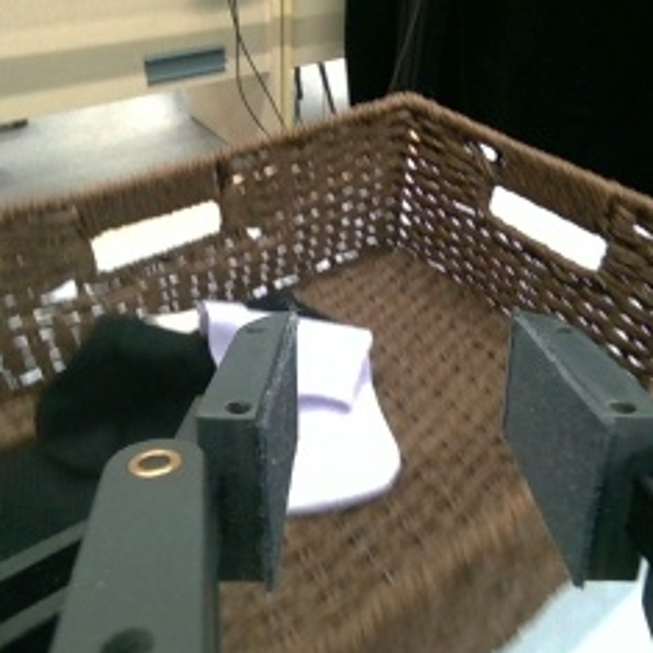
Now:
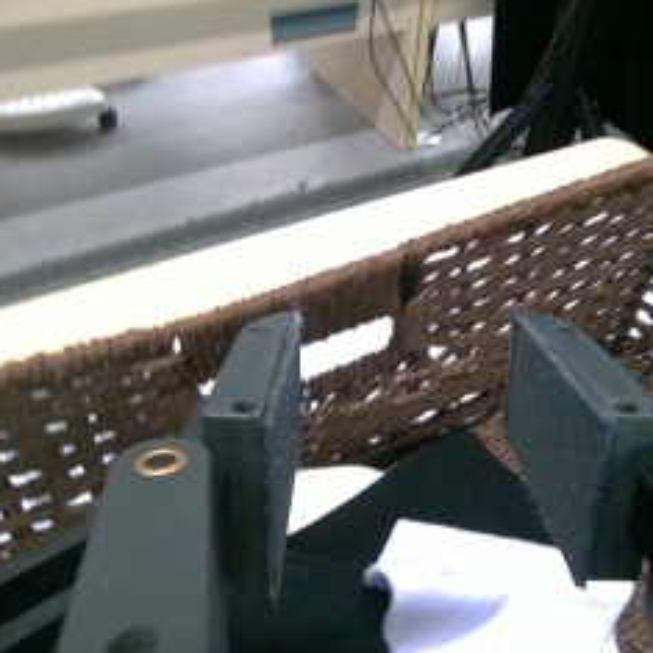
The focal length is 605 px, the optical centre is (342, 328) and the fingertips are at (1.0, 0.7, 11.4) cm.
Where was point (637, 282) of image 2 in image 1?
[393, 192]
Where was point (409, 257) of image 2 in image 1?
[220, 158]
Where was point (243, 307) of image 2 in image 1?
[112, 182]
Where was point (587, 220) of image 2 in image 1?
[342, 143]
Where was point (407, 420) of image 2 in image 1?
[237, 280]
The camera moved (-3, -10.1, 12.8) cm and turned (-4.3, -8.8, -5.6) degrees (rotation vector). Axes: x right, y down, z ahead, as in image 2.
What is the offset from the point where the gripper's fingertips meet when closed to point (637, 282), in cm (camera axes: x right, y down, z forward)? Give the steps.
Same point in image 1: (393, 192)
Lens distortion: small
With the camera's turn undone = (393, 192) rotated by (4.3, 8.8, 5.6) degrees = (507, 150)
Shift in y = 150 − 282 = -132 px
Pixels from centre = 150 − 328 = -178 px
Depth = (focal length × move down − pixels from centre × move ahead) / shift = (605 × (-10.1) − (-178) × 12.8) / (-132) = (-6110.5 − (-2278.4)) / (-132) = -3832.1 / (-132) = 29.0 cm
Right of the camera = (x − centre x) × depth / focal length = (637 − 342) × 29.0 / 605 = 14.1 cm
Down from the camera = (y − centre y) × depth / focal length = (282 − 328) × 29.0 / 605 = -2.2 cm
Offset = (right, down, depth) − fingertips = (14.1, -2.2, 29.0) − (1.0, 0.7, 11.4) = (13.1, -2.9, 17.6) cm
Is that point where the fingertips would close? no
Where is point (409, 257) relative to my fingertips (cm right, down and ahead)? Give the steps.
Same point in image 1: (220, 158)
Lens distortion: small
With the camera's turn undone = (220, 158) rotated by (4.3, 8.8, 5.6) degrees = (332, 104)
Shift in y = 104 − 257 = -153 px
Pixels from centre = 104 − 328 = -224 px
Depth = (focal length × move down − pixels from centre × move ahead) / shift = (605 × (-10.1) − (-224) × 12.8) / (-153) = (-6110.5 − (-2867.2)) / (-153) = -3243.3 / (-153) = 21.2 cm
Right of the camera = (x − centre x) × depth / focal length = (409 − 342) × 21.2 / 605 = 2.3 cm
Down from the camera = (y − centre y) × depth / focal length = (257 − 328) × 21.2 / 605 = -2.5 cm
Offset = (right, down, depth) − fingertips = (2.3, -2.5, 21.2) − (1.0, 0.7, 11.4) = (1.3, -3.2, 9.8) cm
Is that point where the fingertips would close? no
